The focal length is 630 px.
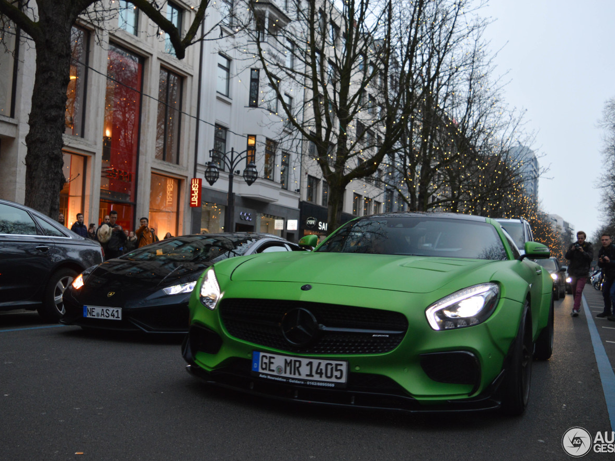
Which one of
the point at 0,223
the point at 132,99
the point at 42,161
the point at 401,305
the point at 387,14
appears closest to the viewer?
the point at 401,305

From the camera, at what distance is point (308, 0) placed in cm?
1870

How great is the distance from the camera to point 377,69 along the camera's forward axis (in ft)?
60.5

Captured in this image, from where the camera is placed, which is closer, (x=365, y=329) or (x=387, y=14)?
(x=365, y=329)

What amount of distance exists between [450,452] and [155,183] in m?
22.7

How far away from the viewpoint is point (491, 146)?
32892 millimetres

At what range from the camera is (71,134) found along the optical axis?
19978mm

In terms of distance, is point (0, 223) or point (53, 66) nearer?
point (0, 223)

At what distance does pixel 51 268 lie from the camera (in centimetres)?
773

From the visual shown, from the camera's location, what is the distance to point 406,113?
18358 millimetres

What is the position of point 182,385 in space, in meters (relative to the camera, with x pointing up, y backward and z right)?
(-1.09, -4.40, -0.88)

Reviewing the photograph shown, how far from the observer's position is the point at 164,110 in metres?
25.2

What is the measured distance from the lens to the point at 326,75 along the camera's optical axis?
33724 millimetres

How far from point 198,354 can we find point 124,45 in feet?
67.2

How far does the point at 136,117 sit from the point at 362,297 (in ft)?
70.1

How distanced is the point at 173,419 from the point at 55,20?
9295mm

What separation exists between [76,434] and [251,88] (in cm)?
2885

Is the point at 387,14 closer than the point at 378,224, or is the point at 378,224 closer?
the point at 378,224

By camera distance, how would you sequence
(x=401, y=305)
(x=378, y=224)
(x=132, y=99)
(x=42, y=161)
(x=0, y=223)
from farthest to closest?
(x=132, y=99) > (x=42, y=161) > (x=0, y=223) > (x=378, y=224) > (x=401, y=305)

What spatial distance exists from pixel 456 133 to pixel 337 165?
36.6 ft

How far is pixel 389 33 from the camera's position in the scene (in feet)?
59.5

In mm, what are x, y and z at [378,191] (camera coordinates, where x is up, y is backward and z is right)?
(3201, -50905, 5787)

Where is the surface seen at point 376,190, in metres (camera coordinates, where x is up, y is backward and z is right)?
(3.18, -49.93, 5.47)
